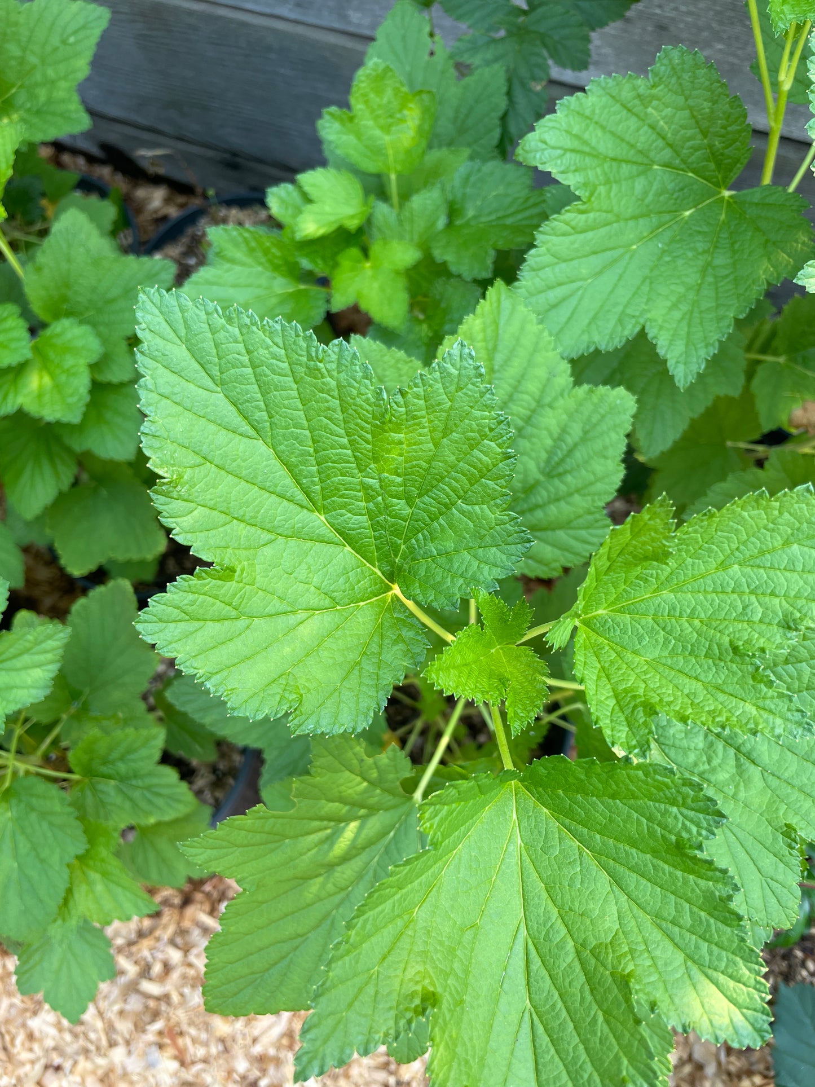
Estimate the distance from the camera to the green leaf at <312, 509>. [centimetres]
23.4 centimeters.
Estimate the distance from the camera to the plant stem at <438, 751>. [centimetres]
27.8 centimeters.
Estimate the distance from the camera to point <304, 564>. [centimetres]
23.4 centimeters.
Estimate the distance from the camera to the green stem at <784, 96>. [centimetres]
28.1 centimeters.
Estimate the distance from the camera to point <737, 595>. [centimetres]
22.4 centimeters.
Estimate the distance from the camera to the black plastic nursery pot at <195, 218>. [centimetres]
55.6 centimeters.
